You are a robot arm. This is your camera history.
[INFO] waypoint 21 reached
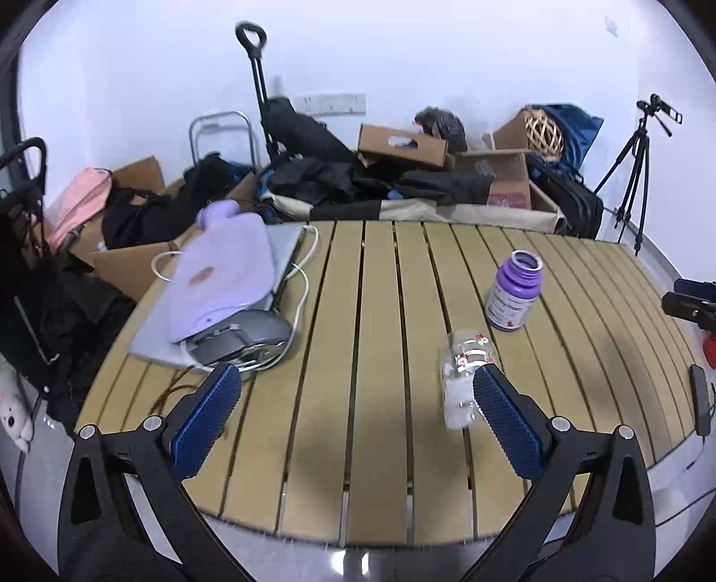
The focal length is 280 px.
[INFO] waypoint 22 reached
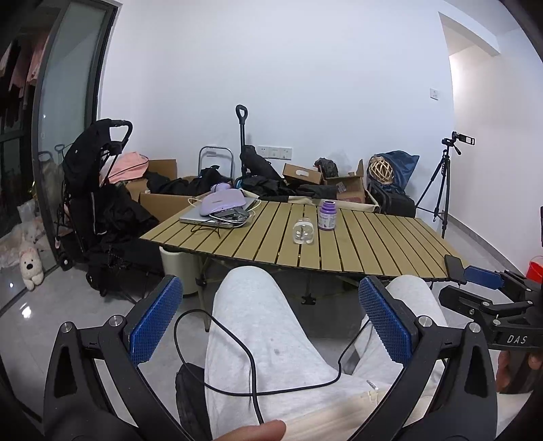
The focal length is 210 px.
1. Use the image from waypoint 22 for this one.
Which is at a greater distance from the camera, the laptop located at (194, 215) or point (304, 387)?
The laptop located at (194, 215).
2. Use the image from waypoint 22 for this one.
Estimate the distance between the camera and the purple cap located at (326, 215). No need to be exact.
73 cm.
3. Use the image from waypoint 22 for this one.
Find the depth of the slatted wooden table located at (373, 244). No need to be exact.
64 cm.
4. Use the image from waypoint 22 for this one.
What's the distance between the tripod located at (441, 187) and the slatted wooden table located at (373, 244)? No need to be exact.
116 cm.
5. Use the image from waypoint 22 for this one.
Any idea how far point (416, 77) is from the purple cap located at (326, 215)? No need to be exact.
163 cm.
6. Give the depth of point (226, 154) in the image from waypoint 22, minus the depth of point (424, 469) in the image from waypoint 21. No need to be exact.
136 cm.
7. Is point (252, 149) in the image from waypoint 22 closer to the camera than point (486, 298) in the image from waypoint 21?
No.
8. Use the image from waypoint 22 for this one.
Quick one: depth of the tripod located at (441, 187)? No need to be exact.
119 cm.
